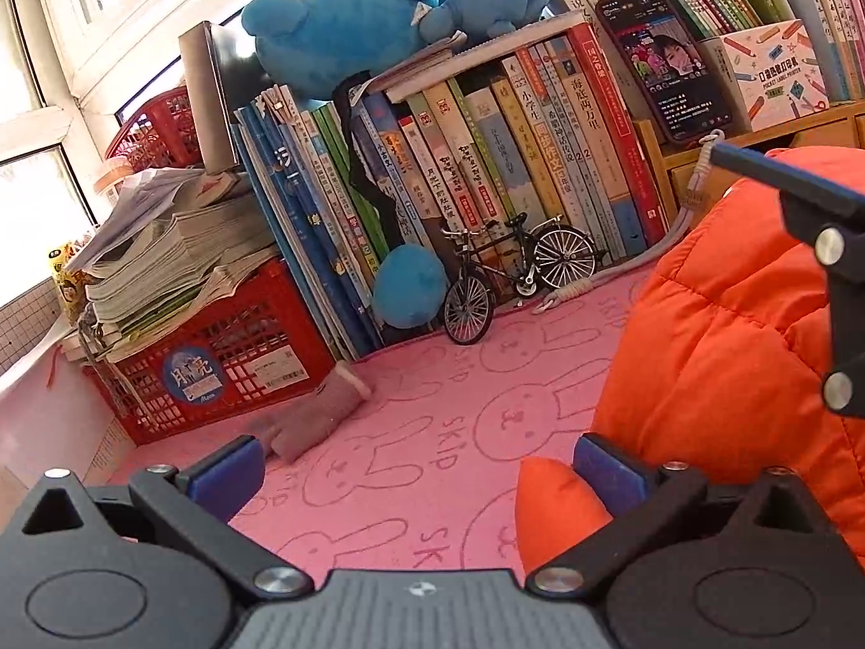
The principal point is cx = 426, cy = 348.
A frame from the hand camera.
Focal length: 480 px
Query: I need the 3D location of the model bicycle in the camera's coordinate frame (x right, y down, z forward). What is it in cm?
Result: (12.7, -6.7, 42.4)
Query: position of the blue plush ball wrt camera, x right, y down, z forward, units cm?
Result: (-0.9, -3.6, 41.6)
